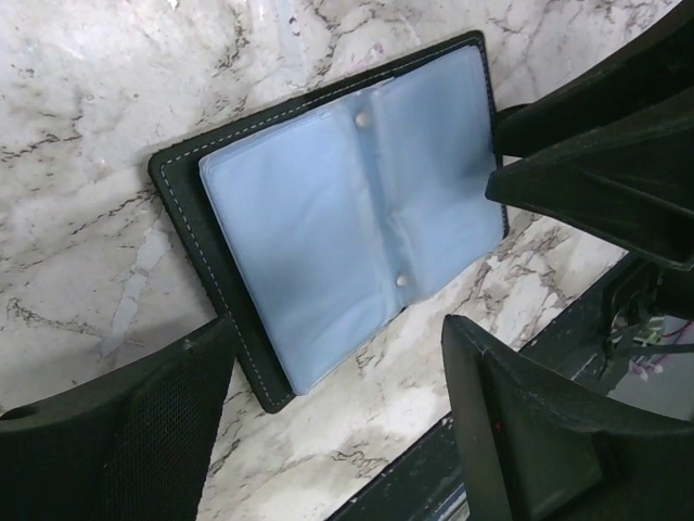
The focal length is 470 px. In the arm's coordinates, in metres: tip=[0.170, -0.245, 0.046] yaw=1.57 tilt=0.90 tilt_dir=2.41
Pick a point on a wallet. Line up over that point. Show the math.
Wallet: pixel (332, 212)
Spot straight below the gripper: (293, 304)
Offset right in the picture ~ 0.017 m
Offset up in the picture ~ 0.031 m
Picture right, in the arm's axes = (cos(yaw), sin(yaw)) = (cos(1.57), sin(1.57)) = (0.001, 1.000)
Picture up, in the arm's axes = (-sin(yaw), cos(yaw)) = (-1.000, 0.001)
Move = offset right * picture right + offset up * picture up = 0.017 * (0.001, 1.000) + 0.031 * (-1.000, 0.001) = (-0.031, 0.017) m
New position = tip + move = (0.170, -0.245) + (-0.031, 0.017) = (0.139, -0.228) m
Length of the move = sqrt((-0.031)**2 + 0.017**2) = 0.035 m
Already lined up (within 0.02 m)? 0.035 >= 0.02, so no
